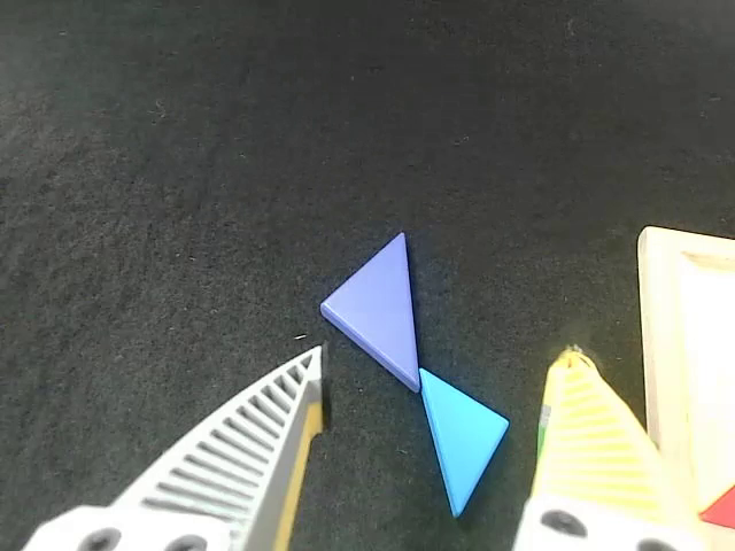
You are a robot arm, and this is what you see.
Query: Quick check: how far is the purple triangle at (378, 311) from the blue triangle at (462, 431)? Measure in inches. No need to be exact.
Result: 2
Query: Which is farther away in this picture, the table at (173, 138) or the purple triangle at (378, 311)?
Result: table
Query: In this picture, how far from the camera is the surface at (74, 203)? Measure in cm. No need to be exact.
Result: 23
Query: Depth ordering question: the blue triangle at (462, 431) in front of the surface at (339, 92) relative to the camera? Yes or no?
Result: Yes.
